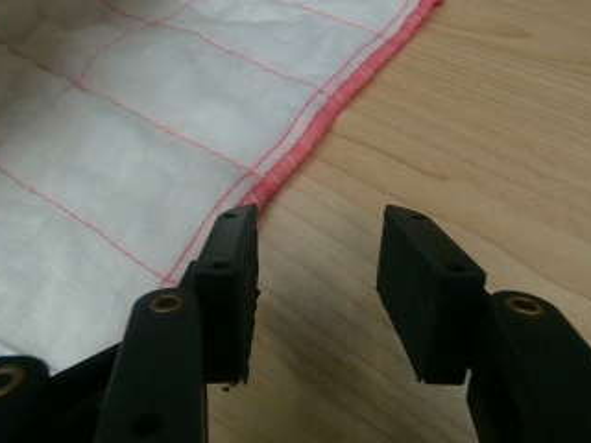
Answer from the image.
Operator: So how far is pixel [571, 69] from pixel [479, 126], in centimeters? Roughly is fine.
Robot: It's about 6 cm.
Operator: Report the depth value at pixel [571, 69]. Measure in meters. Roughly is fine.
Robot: Somewhere near 0.17 m.
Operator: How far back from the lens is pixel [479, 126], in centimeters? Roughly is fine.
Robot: Pixel [479, 126] sits about 15 cm away.
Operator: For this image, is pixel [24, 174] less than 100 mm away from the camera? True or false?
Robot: False
